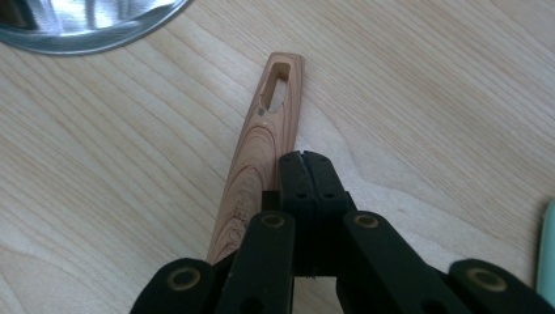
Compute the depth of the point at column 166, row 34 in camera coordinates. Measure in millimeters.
around 133 millimeters
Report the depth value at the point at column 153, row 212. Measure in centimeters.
around 12.0 centimeters
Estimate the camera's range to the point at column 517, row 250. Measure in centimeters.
around 11.3 centimeters
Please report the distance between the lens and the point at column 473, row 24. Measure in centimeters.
around 12.9 centimeters
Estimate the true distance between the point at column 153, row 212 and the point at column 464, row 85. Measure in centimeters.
around 14.5 centimeters
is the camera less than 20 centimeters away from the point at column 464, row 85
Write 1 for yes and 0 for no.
1
